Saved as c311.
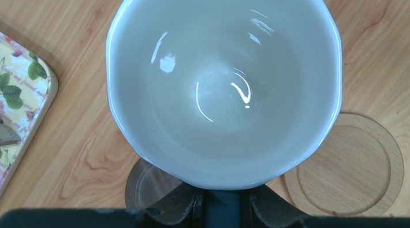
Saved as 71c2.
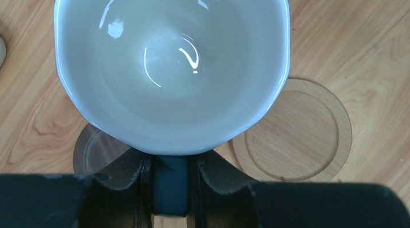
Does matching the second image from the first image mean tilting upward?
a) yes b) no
b
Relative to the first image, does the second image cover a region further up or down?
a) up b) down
b
